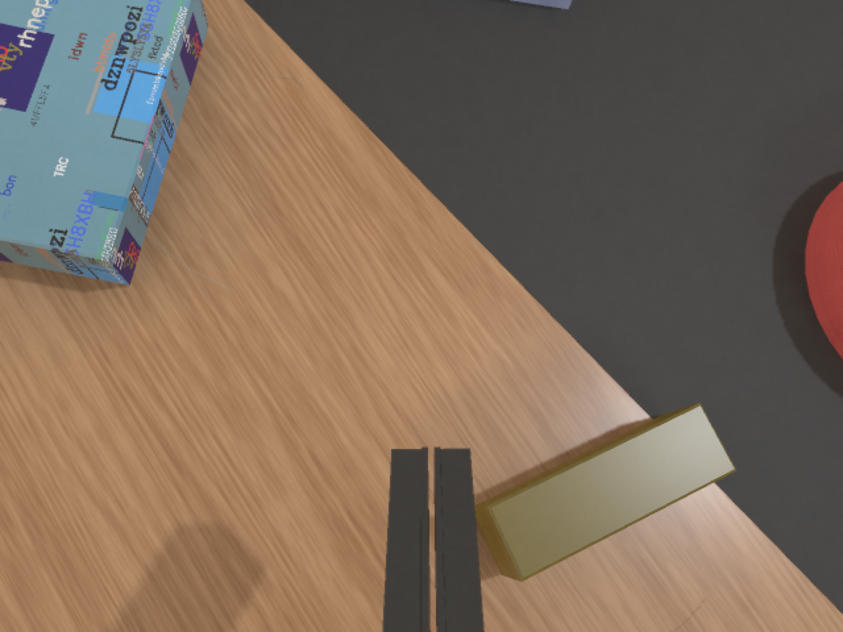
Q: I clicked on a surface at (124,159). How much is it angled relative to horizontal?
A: 0°
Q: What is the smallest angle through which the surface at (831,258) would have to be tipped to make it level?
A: 90°
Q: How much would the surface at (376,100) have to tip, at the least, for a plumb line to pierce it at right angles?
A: 0°
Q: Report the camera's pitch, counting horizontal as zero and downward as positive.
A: 73°
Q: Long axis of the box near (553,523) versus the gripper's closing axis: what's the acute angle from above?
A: 24°
